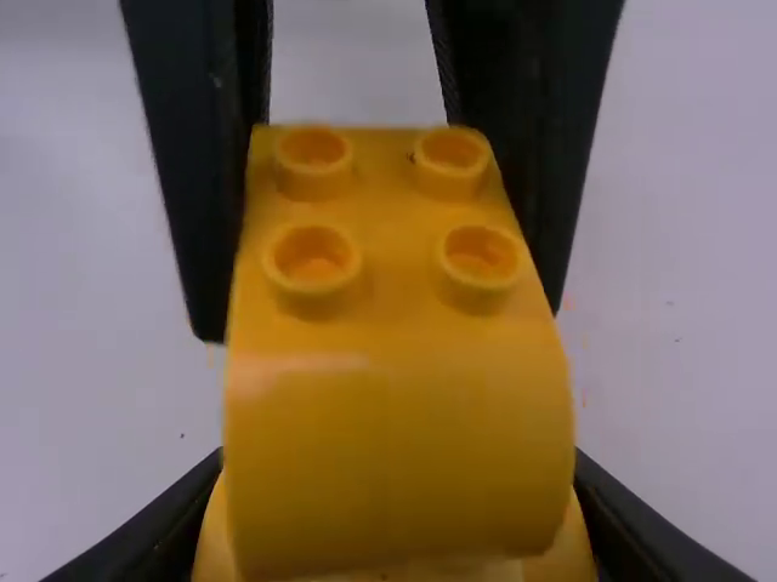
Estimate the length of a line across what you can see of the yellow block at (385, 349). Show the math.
Actual size ≈ 3.1 cm
Edge pixels: (227, 354), (562, 345)
Size in the image = √((562 - 227)² + (354 - 345)²) = 335 px
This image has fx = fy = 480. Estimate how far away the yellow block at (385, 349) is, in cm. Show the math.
Depth = focal length × actual size / size in the image = 480 × 3.1 / 335 = 4.4 cm
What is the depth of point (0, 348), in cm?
12.2
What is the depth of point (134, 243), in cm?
14.3
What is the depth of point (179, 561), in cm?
5.5
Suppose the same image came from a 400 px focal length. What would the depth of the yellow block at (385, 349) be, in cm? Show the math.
Depth = focal length × actual size / size in the image = 400 × 3.1 / 335 = 3.7 cm
